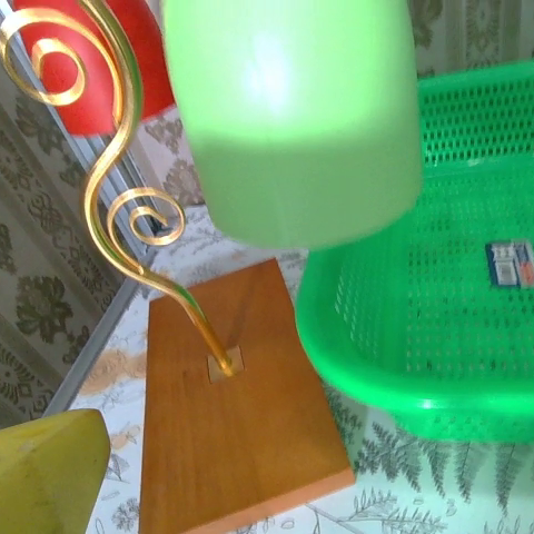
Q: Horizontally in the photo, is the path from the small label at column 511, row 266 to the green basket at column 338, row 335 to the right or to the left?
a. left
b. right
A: a
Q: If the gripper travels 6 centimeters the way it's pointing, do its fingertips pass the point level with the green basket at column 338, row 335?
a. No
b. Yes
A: a
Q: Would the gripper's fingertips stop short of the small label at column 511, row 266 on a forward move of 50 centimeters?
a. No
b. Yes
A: a
